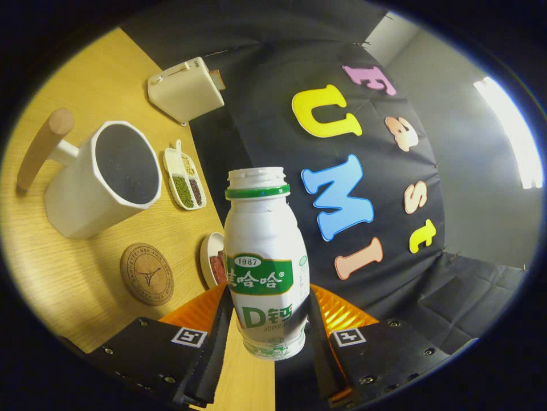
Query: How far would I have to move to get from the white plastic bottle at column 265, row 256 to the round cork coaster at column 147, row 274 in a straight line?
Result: Approx. 189 millimeters.
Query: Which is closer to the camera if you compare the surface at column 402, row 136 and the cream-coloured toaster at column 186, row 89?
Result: The cream-coloured toaster at column 186, row 89.
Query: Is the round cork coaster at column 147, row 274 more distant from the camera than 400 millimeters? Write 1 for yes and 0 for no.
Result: 0
